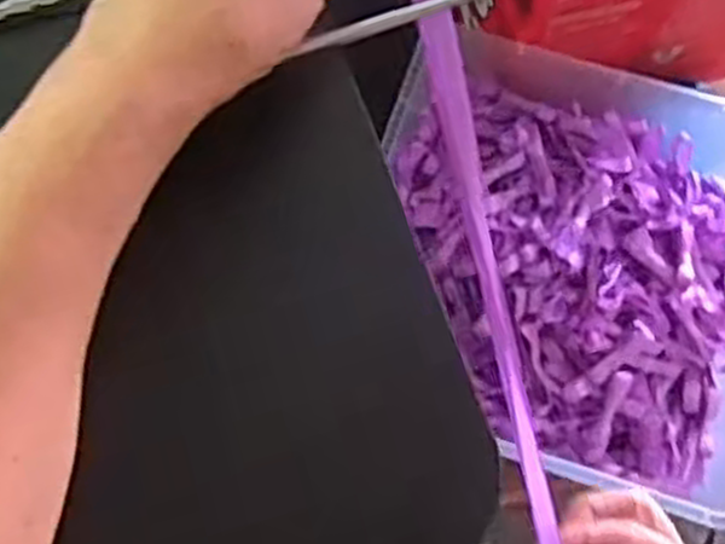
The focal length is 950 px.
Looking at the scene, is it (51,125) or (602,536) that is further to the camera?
(602,536)

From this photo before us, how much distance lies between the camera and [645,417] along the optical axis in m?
0.68

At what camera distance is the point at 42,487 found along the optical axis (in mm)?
253

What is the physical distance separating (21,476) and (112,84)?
0.11 meters

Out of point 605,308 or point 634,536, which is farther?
point 605,308

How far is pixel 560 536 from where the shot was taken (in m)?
0.42

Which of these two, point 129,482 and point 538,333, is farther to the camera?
point 538,333

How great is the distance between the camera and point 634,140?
0.74 meters

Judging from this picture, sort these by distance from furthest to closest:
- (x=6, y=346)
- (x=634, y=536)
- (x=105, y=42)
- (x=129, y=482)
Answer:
(x=634, y=536), (x=129, y=482), (x=105, y=42), (x=6, y=346)

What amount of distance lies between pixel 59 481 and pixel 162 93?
4.37 inches

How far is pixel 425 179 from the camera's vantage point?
71.0cm

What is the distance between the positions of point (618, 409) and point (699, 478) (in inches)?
2.88

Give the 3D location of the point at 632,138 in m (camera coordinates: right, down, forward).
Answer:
(0.208, -0.103, 0.743)

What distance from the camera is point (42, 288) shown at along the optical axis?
9.66 inches

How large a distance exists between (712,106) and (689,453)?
0.844ft

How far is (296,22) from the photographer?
0.930 feet

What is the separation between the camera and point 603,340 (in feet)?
2.22

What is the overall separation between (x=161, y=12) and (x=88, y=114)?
0.04 m

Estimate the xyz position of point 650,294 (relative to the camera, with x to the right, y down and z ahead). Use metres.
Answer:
(0.206, 0.016, 0.693)

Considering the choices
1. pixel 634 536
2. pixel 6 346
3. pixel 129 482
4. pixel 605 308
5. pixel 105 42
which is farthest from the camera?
pixel 605 308

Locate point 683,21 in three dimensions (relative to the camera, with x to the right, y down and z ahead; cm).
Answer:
(27.9, -21.9, 83.7)

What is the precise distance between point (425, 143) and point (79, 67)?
479 mm

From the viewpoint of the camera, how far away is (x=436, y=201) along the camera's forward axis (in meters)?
0.70
